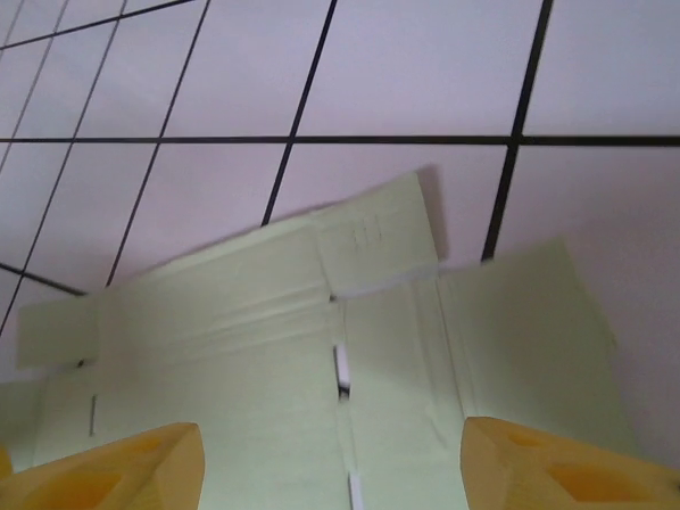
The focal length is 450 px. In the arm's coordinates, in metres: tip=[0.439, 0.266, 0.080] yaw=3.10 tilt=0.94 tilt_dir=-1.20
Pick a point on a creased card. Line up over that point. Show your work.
Creased card: at (297, 388)
Spot straight below the gripper: (427, 445)
Gap right in the picture ≈ -0.049 m
Gap up in the picture ≈ 0.022 m
Picture right, in the arm's axes = (cos(yaw), sin(yaw)) = (cos(3.10), sin(3.10)) = (-0.999, 0.042)
Picture up, in the arm's axes = (-sin(yaw), cos(yaw)) = (-0.042, -0.999)
Move = gap right × picture right + gap up × picture up = -0.049 × (-0.999, 0.042) + 0.022 × (-0.042, -0.999) = (0.048, -0.024) m
Target = tip + move = (0.439, 0.266) + (0.048, -0.024) = (0.487, 0.242) m
Length of the move = √(0.048² + (-0.024)²) = 0.054 m
Already lined up (within 0.02 m)? 0.054 ≥ 0.02, so no
